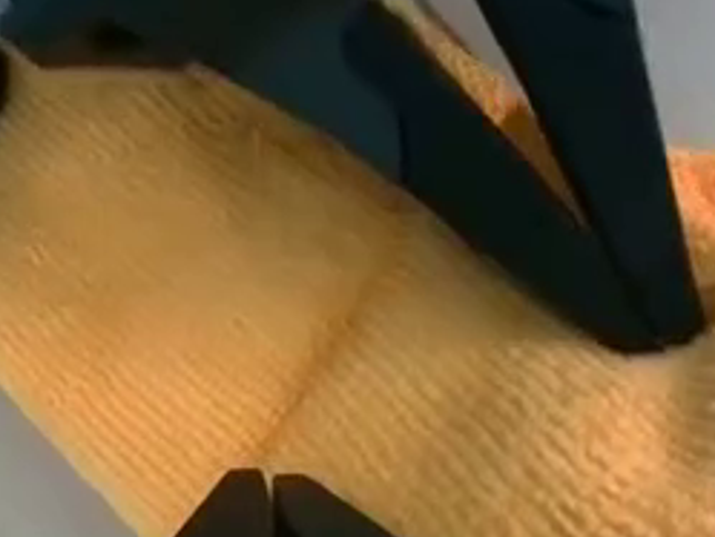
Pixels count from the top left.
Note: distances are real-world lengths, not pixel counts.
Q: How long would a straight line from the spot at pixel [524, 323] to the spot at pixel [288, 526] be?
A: 4.3 cm or so.
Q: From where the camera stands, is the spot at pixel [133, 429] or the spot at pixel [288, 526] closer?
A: The spot at pixel [288, 526], it seems.
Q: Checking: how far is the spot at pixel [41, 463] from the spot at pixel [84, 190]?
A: My estimate is 4.4 cm.
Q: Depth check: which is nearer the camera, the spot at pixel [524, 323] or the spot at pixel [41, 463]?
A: The spot at pixel [524, 323] is closer.
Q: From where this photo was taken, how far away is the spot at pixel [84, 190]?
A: Estimated at 14.3 cm.
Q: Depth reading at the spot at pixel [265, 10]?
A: I'd estimate 10.0 cm.
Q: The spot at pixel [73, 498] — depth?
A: It's 13.7 cm away.
